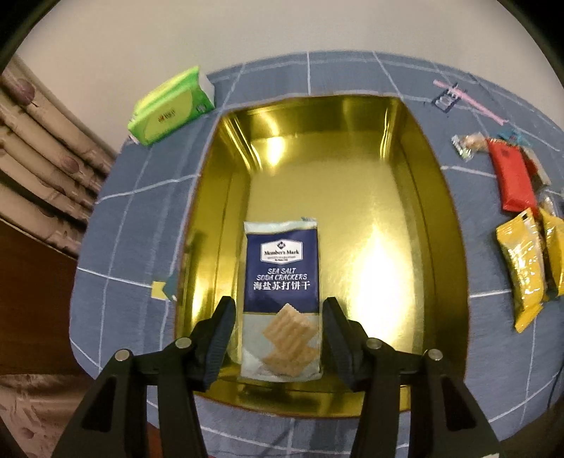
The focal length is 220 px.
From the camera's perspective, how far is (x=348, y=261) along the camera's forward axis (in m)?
0.16

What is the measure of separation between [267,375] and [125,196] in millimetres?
305

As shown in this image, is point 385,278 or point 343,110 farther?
point 343,110

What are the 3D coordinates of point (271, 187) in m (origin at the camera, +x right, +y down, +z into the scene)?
(-0.006, -0.051, 0.194)

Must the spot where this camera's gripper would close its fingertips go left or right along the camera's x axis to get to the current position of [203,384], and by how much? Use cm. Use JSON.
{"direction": "left", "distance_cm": 2.5}

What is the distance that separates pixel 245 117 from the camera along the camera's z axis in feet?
0.61

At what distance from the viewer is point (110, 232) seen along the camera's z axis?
9.62 inches

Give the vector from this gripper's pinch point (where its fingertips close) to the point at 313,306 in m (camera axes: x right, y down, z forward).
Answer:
(0.023, 0.007, 0.005)

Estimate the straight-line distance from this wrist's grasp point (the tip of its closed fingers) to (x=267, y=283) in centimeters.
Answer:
2.0

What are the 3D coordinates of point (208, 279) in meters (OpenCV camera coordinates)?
(-0.054, 0.028, 0.158)

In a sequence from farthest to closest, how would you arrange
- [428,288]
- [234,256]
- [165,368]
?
[234,256]
[428,288]
[165,368]

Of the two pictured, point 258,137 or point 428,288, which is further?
point 258,137

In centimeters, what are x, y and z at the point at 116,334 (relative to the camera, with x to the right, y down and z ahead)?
(-19.1, 10.8, 18.6)

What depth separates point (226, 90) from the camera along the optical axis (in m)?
0.29

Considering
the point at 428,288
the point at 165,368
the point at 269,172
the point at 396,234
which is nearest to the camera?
the point at 165,368

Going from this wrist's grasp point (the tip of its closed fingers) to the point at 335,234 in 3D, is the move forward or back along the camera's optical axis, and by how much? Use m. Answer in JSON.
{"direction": "forward", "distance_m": 0.035}

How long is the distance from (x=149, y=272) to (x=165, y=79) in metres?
0.46

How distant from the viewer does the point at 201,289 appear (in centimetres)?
14.9

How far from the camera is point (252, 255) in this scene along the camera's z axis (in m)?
0.16

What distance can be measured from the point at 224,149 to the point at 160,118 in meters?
0.17

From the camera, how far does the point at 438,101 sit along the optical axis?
0.19m

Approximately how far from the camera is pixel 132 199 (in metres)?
0.25

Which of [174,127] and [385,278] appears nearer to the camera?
[385,278]

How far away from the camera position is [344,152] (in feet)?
0.62

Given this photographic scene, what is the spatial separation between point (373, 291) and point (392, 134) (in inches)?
6.25

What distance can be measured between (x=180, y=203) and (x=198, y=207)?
82 mm

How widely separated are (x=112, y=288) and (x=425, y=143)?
13.99 inches
